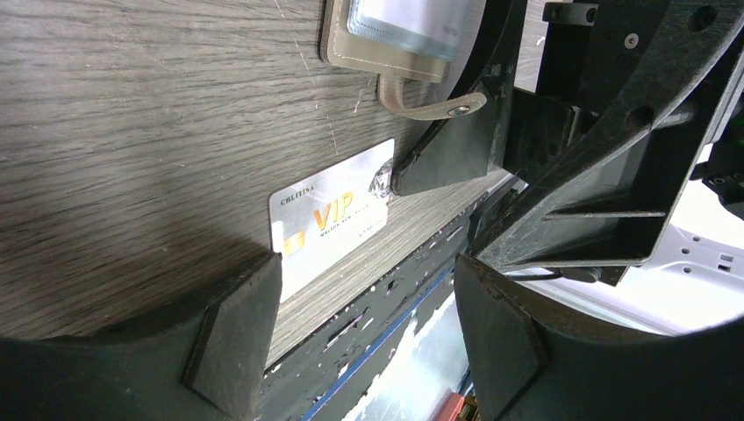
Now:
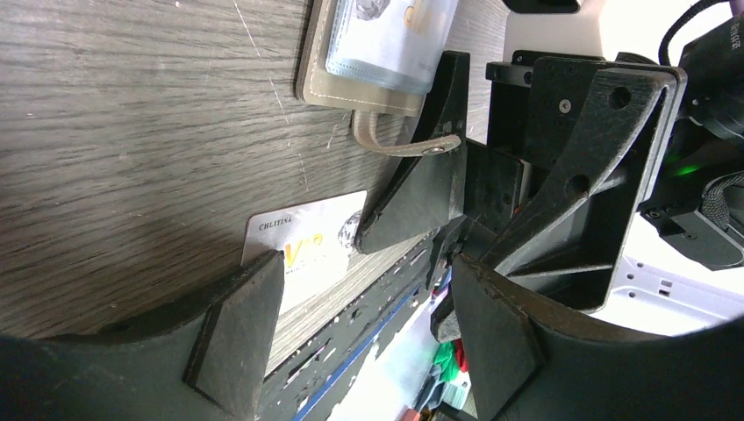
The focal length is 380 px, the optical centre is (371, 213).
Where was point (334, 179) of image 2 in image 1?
[363, 142]
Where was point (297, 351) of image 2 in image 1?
[335, 316]
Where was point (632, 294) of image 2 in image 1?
[687, 269]
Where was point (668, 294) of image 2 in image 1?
[729, 269]
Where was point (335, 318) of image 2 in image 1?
[371, 287]
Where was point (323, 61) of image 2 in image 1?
[345, 22]
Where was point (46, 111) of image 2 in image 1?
[101, 64]
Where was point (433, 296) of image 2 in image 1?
hidden
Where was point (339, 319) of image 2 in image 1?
[375, 289]
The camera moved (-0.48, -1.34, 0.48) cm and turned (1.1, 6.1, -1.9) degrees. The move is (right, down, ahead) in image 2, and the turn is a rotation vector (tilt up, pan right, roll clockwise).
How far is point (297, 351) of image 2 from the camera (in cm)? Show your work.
Match in image 1: (335, 316)
Lens distortion: small
Without the rotation = (335, 316) rotated by (-1.1, -6.1, 1.9) degrees = (290, 324)
Shift in y = 324 - 351 = -27 px
Pixels from centre = 324 - 213 = 111 px
Depth = (focal length × move down - pixels from centre × move ahead) / shift = (380 × (-1.34) - 111 × 0.48) / (-27) = (-509.2 - 53.28) / (-27) = -562.48 / (-27) = 20.8 cm
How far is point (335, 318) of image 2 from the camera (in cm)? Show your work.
Match in image 1: (371, 287)
Lens distortion: small
Without the rotation = (371, 287) rotated by (-1.1, -6.1, 1.9) degrees = (328, 294)
Shift in y = 294 - 318 = -24 px
Pixels from centre = 294 - 213 = 81 px
Depth = (focal length × move down - pixels from centre × move ahead) / shift = (380 × (-1.34) - 81 × 0.48) / (-24) = (-509.2 - 38.88) / (-24) = -548.08 / (-24) = 22.8 cm
